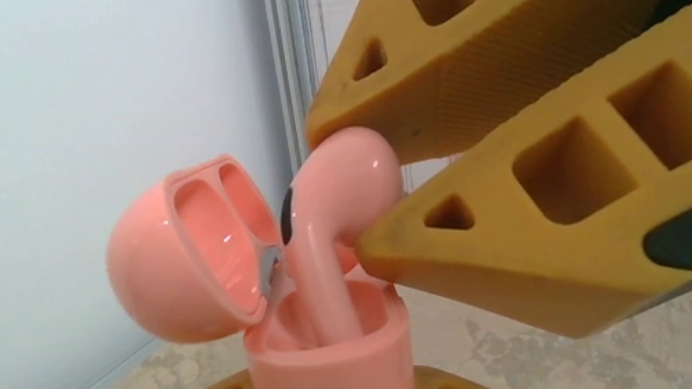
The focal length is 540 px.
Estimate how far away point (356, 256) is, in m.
0.07
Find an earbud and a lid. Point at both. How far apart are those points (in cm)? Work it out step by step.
Earbud: pixel (348, 185), depth ≈ 7.0 cm
Lid: pixel (193, 247), depth ≈ 6.9 cm
Difference in the image plane ≈ 2.1 cm
Depth difference = 7.0 − 6.9 = 0.1 cm
Distance = √(difference in the image plane² + depth difference²) = √(2.1² + 0.1²) = 2.1 cm
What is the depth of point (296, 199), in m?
0.07
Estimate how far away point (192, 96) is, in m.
0.76
